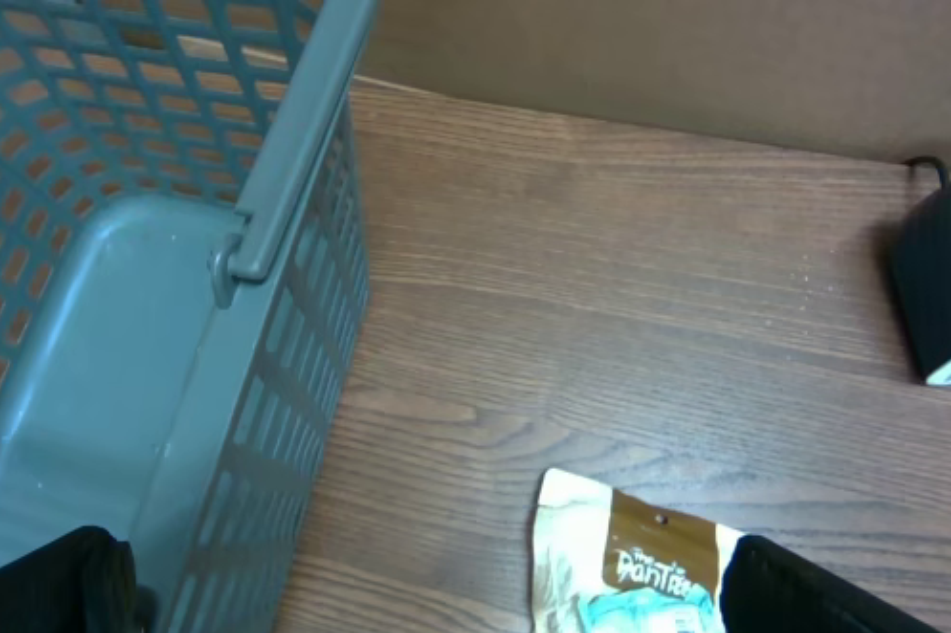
Measured at the fingertips, my distance to the packet is 31.6 centimetres.
